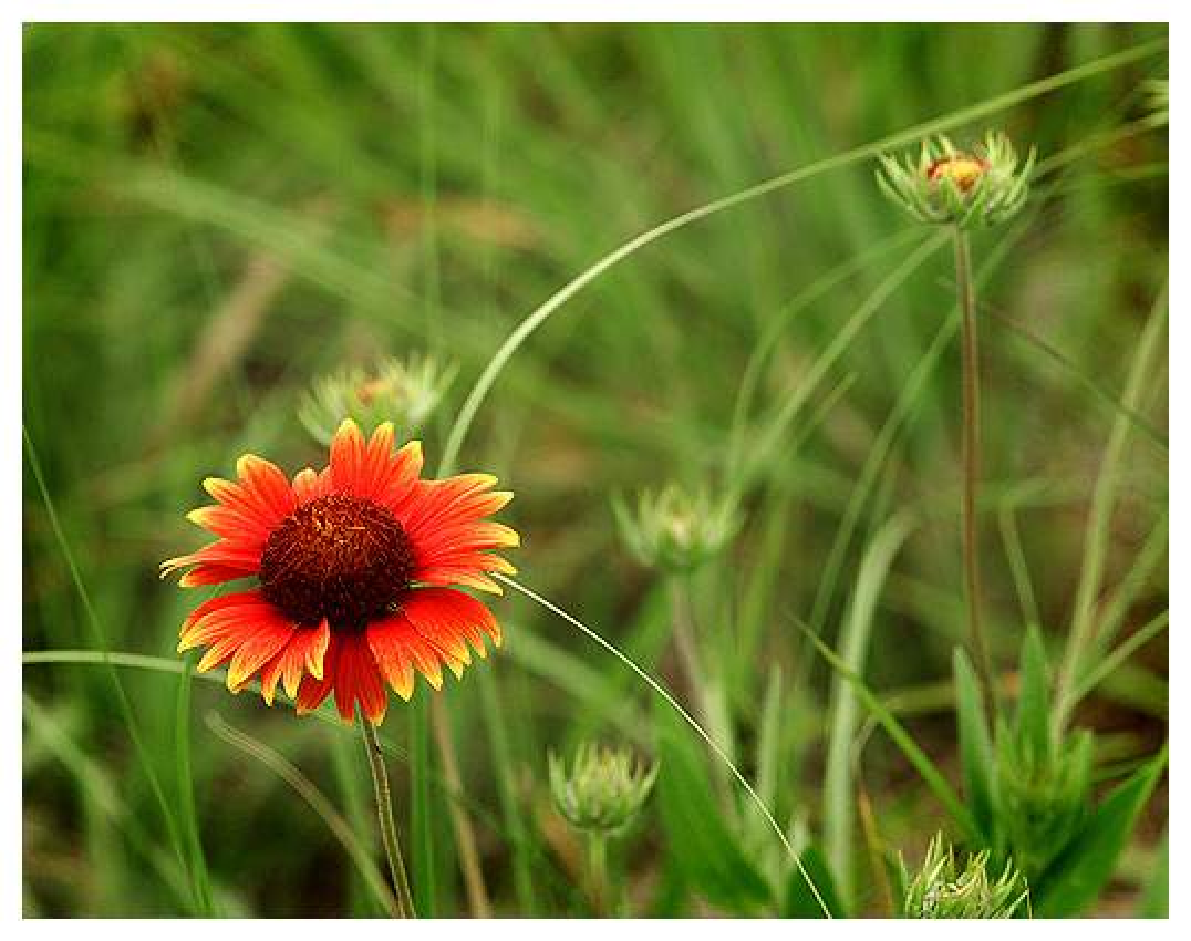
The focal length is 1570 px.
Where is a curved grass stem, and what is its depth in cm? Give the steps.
Location: (685, 716)
Endpoints: (499, 574), (831, 915)
Apparent size = sqrt((831 - 499)^2 + (915 - 574)^2) = 476 px
True size: about 7.5 cm
Depth = focal length * true size / apparent size = 1570 * 7.5 / 476 = 24.7 cm
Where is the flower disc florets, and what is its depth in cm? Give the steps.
Location: (337, 563)
Endpoints: (262, 574), (412, 550)
Apparent size = sqrt((412 - 262)^2 + (574 - 550)^2) = 152 px
True size: about 2.5 cm
Depth = focal length * true size / apparent size = 1570 * 2.5 / 152 = 25.8 cm
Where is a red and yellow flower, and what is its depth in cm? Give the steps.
Location: (348, 574)
Endpoints: (184, 623), (516, 543)
Apparent size = sqrt((516 - 184)^2 + (623 - 543)^2) = 342 px
True size: about 5.6 cm
Depth = focal length * true size / apparent size = 1570 * 5.6 / 342 = 25.7 cm
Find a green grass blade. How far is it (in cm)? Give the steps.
Location: (846, 696)
Endpoints: (846, 891), (895, 514)
Apparent size = sqrt((895 - 846)^2 + (891 - 514)^2) = 380 px
True size: about 8.4 cm
Depth = focal length * true size / apparent size = 1570 * 8.4 / 380 = 34.7 cm
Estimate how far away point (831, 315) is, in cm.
47.4
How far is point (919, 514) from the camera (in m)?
0.460
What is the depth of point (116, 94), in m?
0.510
